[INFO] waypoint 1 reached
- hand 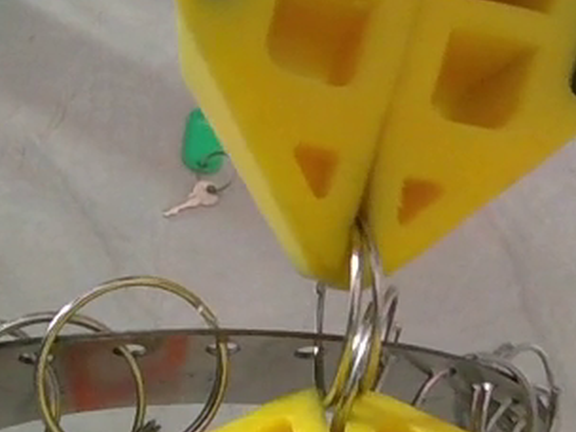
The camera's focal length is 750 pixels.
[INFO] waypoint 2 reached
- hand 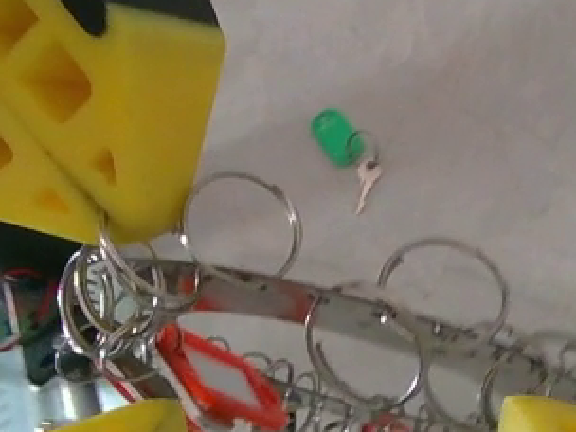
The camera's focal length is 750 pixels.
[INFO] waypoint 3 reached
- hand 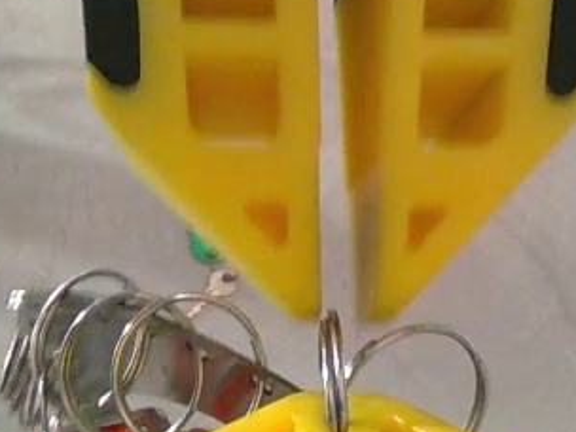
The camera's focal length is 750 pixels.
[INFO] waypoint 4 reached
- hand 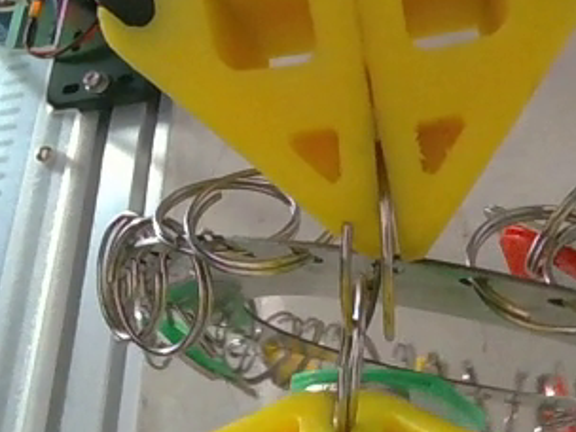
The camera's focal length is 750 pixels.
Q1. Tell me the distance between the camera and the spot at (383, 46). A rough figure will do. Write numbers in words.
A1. Three inches.

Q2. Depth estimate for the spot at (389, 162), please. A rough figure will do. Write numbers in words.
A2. Three inches.

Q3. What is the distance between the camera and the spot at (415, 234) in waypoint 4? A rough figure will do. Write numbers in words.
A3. Three inches.

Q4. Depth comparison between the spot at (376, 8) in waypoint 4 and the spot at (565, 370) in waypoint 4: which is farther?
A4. The spot at (565, 370) in waypoint 4.

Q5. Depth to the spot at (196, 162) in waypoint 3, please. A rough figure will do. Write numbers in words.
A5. Three inches.

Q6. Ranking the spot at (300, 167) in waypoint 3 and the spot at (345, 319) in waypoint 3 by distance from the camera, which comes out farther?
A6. The spot at (345, 319) in waypoint 3.

